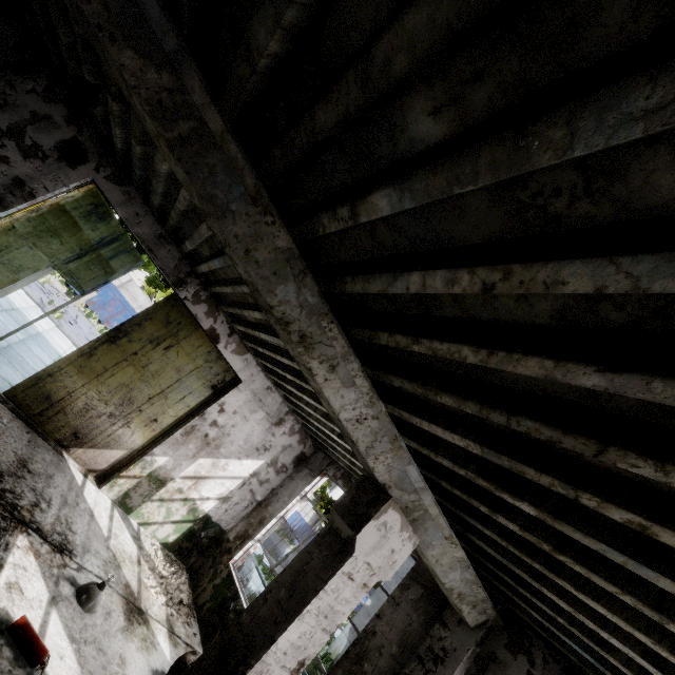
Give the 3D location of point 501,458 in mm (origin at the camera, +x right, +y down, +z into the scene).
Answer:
(1248, 919, 2568)

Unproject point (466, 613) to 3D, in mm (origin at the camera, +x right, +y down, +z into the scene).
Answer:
(1824, 3894, 4766)

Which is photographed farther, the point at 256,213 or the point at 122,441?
the point at 122,441

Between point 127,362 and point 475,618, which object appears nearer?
point 475,618

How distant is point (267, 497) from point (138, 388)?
461 cm

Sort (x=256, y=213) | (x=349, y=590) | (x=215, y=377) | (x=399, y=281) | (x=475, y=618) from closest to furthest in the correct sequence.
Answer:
1. (x=399, y=281)
2. (x=256, y=213)
3. (x=349, y=590)
4. (x=475, y=618)
5. (x=215, y=377)

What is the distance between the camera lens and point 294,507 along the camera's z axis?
906 centimetres

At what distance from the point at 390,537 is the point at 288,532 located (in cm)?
3495

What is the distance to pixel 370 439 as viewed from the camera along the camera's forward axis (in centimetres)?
346

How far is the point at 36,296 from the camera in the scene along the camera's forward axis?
14617mm

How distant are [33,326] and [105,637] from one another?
431 inches

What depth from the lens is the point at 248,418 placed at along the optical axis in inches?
362

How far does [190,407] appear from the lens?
8672 millimetres

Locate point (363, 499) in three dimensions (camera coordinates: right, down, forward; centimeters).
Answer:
(29, 180, 375)

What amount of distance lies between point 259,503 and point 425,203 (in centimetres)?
989

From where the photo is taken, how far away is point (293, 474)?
32.6ft

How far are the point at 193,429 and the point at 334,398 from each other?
6.62m

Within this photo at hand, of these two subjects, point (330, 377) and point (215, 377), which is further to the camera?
point (215, 377)

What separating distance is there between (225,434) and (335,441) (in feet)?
10.4

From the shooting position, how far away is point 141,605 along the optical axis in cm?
608

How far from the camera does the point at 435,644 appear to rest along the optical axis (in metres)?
4.97

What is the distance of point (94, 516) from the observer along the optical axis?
673cm

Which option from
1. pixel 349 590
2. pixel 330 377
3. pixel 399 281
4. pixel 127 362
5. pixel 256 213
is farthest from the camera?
pixel 127 362
